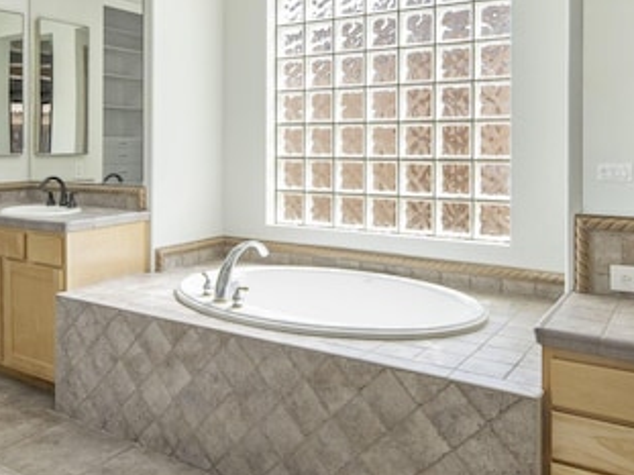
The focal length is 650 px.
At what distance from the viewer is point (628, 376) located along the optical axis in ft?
5.92

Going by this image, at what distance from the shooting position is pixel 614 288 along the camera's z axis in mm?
2280

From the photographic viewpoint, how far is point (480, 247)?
3134 mm

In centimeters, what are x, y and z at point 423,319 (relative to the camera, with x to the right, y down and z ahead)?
(46, 35, 297)

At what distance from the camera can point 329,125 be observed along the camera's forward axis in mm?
3588

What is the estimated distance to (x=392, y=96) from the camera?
11.1 feet

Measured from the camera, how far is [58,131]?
3.80 metres

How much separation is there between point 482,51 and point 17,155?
2742 millimetres

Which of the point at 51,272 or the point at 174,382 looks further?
the point at 51,272

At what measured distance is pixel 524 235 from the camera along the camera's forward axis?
3.02 metres

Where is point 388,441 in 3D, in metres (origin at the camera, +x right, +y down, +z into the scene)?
(0.22, 0.63, 2.10)

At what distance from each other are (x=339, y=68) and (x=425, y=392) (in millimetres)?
2055

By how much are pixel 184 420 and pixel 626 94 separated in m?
2.01

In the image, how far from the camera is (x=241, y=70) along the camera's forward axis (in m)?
3.77

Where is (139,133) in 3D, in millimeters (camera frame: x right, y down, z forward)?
(-973, -571, 3471)

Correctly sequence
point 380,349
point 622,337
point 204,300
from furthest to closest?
point 204,300 → point 380,349 → point 622,337

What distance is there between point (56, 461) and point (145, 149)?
1.61 meters

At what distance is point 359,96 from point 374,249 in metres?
0.82

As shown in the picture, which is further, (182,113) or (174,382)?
(182,113)

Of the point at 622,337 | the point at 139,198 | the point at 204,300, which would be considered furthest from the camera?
the point at 139,198

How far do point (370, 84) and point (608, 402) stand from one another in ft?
6.86

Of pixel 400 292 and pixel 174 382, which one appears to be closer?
pixel 174 382

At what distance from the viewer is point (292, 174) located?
3.76 m
